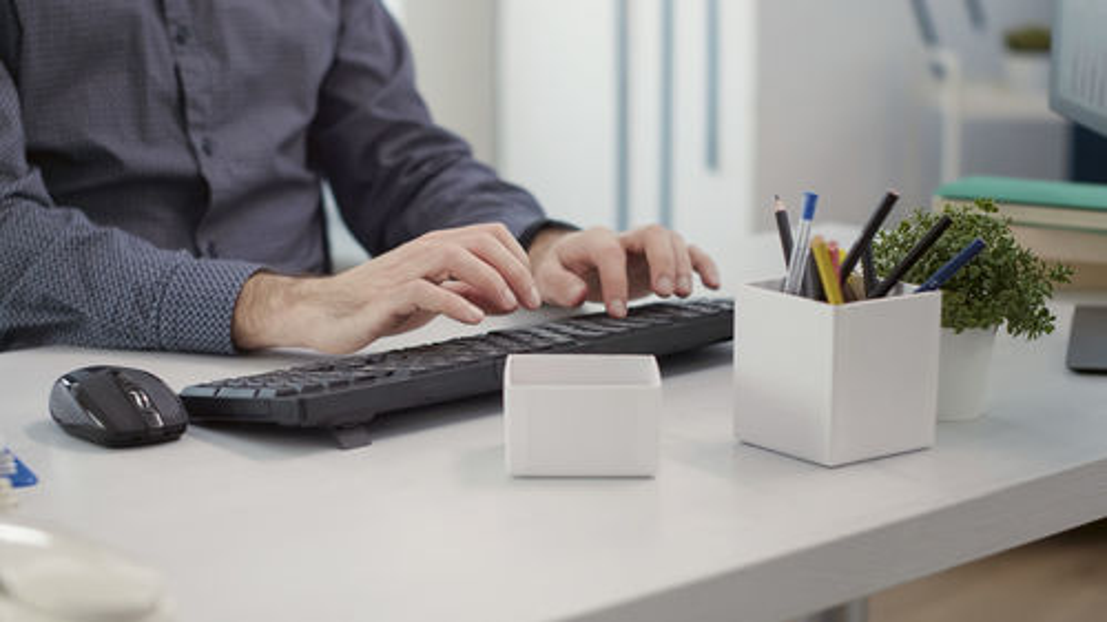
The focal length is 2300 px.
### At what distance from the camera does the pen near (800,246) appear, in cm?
137.5 centimetres, roughly.

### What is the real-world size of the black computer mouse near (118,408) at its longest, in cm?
I'd put the black computer mouse near (118,408) at 8.3 centimetres.

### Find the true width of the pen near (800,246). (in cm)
It's about 0.8 centimetres across.

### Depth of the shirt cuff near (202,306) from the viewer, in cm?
Depth: 165.3 centimetres.

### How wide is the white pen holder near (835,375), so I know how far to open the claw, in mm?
About 94 millimetres, judging by the image.

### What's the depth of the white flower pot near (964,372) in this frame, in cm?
Around 143.1 centimetres.

